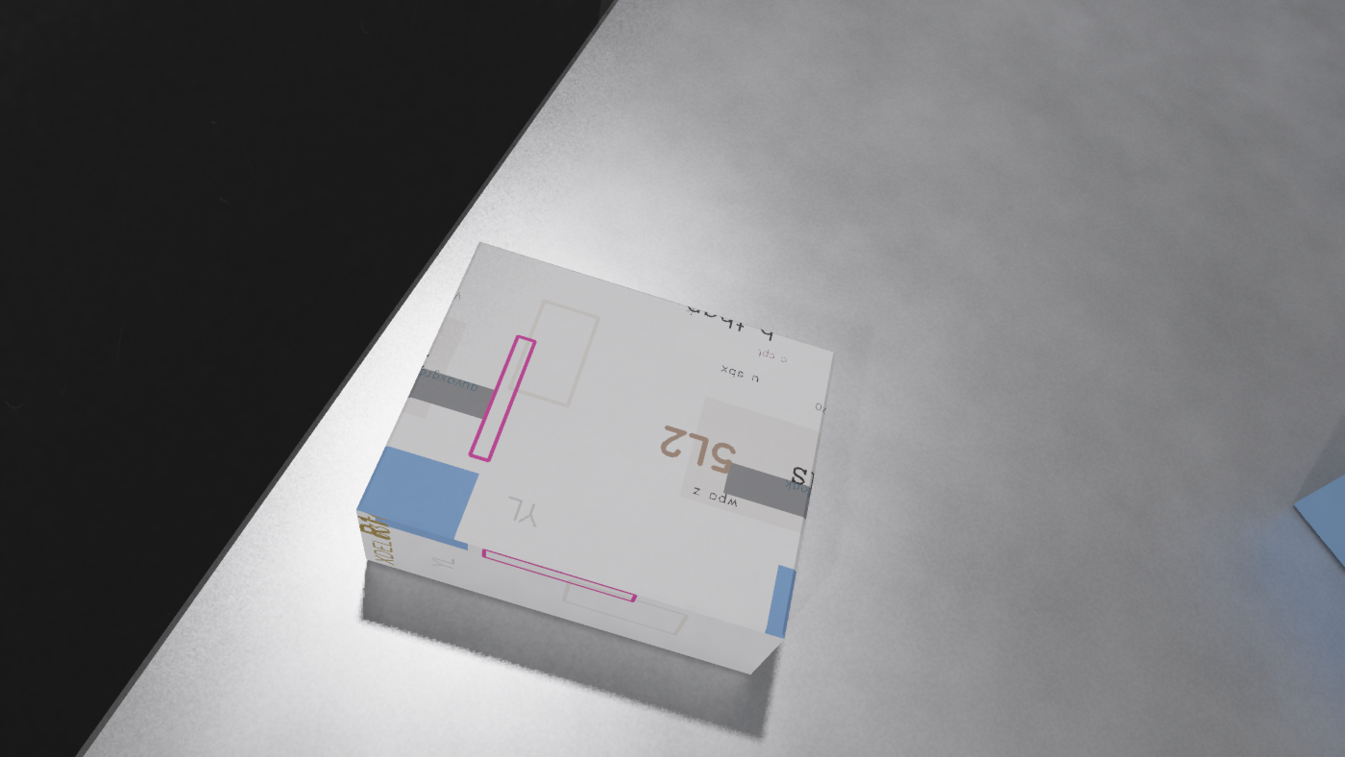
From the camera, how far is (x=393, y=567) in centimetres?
20.4

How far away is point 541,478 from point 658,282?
0.080 metres

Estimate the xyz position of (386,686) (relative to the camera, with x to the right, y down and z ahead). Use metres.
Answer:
(-0.055, 0.060, 0.193)

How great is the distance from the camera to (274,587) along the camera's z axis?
0.653 ft

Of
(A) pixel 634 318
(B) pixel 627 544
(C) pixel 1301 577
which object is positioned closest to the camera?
(B) pixel 627 544

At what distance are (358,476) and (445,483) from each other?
36 millimetres

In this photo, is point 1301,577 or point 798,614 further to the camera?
point 1301,577

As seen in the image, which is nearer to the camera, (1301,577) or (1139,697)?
(1139,697)

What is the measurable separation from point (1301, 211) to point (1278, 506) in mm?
115

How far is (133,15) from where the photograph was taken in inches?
10.61

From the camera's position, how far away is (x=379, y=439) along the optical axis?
219mm

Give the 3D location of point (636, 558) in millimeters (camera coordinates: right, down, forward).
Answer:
(-7, 34, 188)

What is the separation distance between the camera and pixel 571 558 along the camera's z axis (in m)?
0.185

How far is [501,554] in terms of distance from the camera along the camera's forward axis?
0.184 m

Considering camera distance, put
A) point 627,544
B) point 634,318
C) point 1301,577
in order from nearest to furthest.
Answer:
point 627,544 < point 634,318 < point 1301,577

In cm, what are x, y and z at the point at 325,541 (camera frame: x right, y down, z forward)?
(-7.2, 3.4, 20.6)

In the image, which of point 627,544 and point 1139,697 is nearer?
point 627,544

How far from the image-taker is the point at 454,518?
0.185 meters

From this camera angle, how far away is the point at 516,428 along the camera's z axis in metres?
0.197

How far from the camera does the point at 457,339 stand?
8.07 inches

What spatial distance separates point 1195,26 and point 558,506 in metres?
0.310

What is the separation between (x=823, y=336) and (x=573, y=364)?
7.8 cm

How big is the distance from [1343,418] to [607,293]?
210 mm
